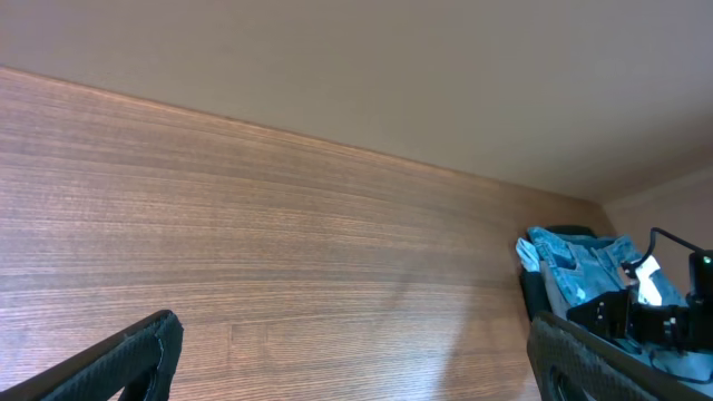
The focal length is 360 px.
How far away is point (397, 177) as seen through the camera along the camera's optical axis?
1.987 feet

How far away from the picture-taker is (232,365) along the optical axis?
0.351m

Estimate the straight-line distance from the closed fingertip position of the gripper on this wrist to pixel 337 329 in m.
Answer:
0.347

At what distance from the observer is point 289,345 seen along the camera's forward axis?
0.387 meters

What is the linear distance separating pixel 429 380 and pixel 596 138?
1.683 feet

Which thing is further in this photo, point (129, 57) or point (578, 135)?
point (578, 135)

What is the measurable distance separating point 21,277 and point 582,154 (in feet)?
2.721

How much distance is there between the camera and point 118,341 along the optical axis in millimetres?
74

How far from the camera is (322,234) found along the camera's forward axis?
0.479 metres

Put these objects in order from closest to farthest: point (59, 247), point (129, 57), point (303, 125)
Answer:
point (59, 247), point (129, 57), point (303, 125)

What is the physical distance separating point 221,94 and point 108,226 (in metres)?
0.205

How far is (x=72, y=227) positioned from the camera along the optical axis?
346mm

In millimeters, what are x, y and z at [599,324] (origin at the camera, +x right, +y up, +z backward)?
(352, -179, -519)

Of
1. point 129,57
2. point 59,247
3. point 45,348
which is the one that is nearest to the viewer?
point 45,348

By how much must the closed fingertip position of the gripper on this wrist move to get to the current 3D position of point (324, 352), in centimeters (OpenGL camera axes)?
(-3.5, -13.4, -30.6)

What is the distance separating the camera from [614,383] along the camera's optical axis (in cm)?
6.5

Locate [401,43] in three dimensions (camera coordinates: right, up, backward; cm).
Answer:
(5.2, 18.3, -41.9)

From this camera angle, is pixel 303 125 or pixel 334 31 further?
pixel 303 125

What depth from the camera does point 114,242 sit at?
0.357 m

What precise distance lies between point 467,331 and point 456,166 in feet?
0.994

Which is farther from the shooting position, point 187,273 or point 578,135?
point 578,135

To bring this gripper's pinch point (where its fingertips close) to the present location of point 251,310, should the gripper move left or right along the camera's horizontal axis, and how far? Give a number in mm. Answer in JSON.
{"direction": "left", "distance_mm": 113}

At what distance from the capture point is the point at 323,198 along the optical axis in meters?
0.511

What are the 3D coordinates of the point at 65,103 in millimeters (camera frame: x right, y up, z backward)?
(-329, 111, -403)

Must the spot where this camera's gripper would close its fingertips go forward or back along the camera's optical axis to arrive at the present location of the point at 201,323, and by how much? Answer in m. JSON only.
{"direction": "forward", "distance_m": 0.262}

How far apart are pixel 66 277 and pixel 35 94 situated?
0.218m

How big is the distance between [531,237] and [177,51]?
63.7cm
